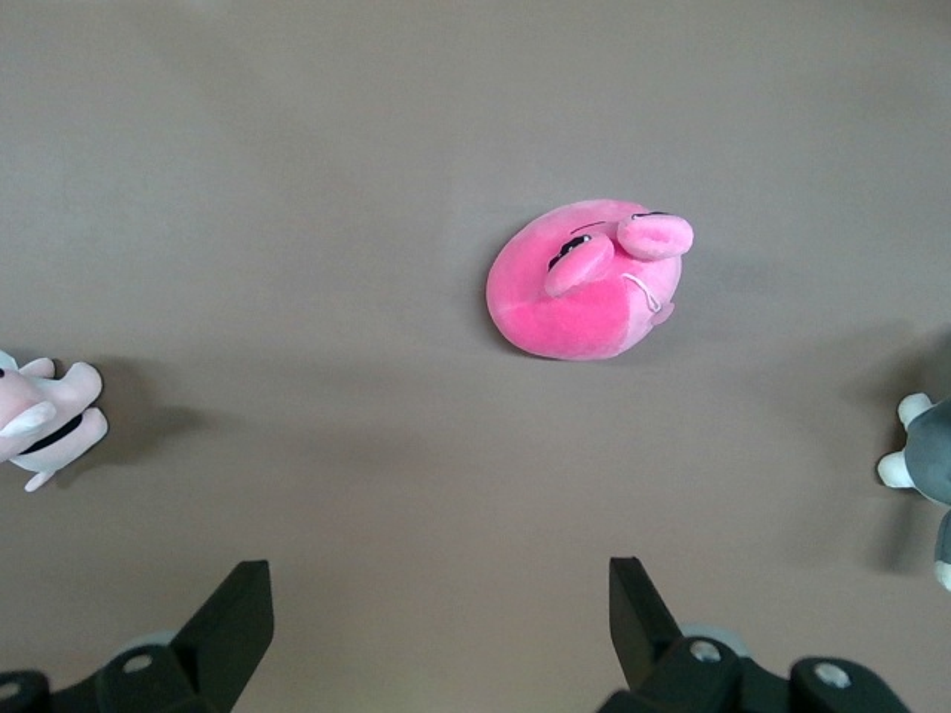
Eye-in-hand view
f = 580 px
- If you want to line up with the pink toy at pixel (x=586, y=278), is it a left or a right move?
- Right, as far as I can tell.
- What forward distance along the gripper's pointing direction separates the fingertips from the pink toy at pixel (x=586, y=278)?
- It's 0.303 m.
